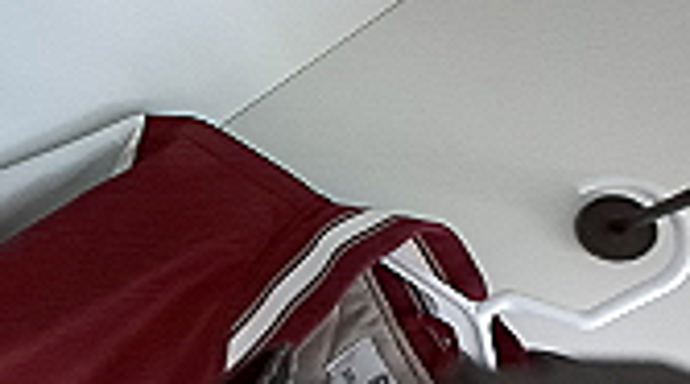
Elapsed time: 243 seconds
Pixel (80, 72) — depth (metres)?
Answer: about 0.241 metres
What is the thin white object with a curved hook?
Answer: It is a clothes hanger.
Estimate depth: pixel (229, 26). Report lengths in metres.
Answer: about 0.281 metres
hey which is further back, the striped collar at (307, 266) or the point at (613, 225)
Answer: the point at (613, 225)
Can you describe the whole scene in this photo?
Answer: A dark red garment with a white stripe along its collar hangs on a white hanger. The hanger's hook curves up at the right near a round dark fitting with a dark bar. Plain pale grey surfaces fill the background.
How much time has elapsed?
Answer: 243 seconds have elapsed.
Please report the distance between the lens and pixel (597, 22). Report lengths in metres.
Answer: about 0.303 metres
